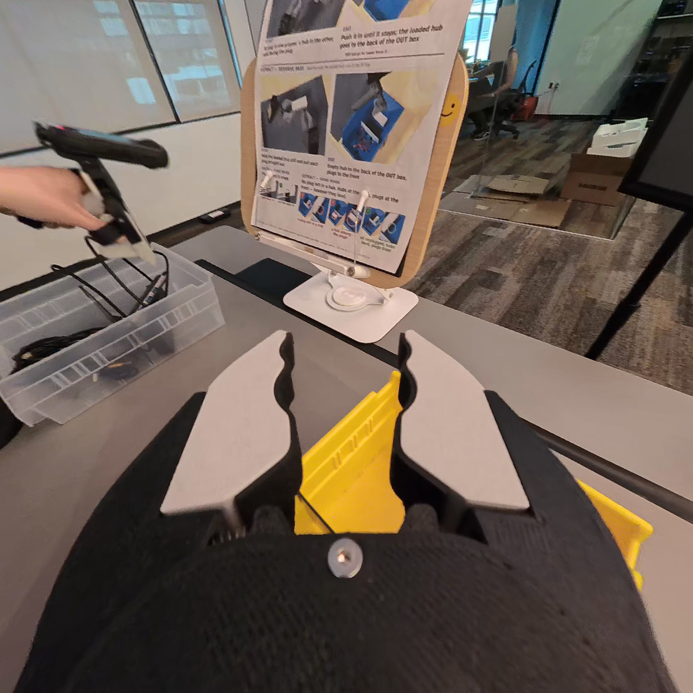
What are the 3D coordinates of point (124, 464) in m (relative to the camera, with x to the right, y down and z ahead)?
(-0.270, 0.144, 0.365)

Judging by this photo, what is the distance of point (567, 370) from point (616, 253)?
222.5 cm

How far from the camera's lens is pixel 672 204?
54.9cm

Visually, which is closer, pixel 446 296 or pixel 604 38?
pixel 446 296

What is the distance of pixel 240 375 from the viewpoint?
0.099 metres

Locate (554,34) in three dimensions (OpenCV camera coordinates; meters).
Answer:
(3.254, -4.852, 4.672)

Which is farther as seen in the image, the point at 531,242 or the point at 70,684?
the point at 531,242

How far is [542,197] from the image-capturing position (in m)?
2.722

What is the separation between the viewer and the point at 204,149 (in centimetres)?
275.5

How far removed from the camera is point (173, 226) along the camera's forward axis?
2.833 meters

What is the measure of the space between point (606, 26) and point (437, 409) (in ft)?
24.014

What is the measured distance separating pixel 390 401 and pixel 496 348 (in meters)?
0.239

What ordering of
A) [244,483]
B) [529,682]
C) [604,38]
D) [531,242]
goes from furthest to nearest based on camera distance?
[604,38]
[531,242]
[244,483]
[529,682]

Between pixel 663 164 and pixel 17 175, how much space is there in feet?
3.243

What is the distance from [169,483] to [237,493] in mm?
16

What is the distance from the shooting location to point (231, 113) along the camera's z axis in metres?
2.871

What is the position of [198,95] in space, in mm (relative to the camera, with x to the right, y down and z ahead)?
(-1279, -2162, 2623)

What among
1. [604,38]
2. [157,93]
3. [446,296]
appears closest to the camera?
[446,296]

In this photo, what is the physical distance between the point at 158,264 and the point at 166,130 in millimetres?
2727

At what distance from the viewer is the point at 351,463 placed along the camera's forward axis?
0.994ft

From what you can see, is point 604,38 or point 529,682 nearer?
point 529,682

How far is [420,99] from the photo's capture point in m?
0.294

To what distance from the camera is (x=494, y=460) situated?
2.76 inches
